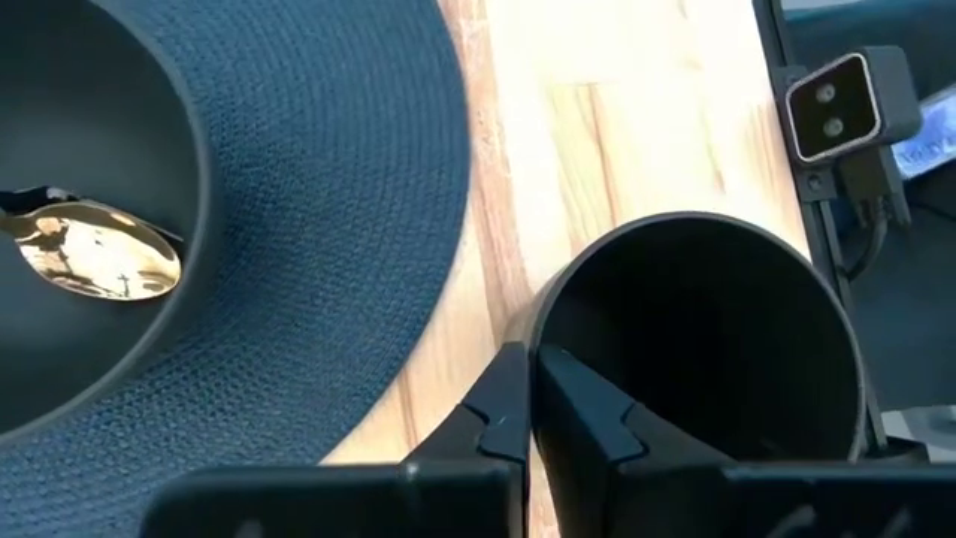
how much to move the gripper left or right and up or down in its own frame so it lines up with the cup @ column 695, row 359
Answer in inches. Right: 2.3 inches, then down: 0.9 inches.
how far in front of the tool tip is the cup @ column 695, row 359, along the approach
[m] 0.038 metres.
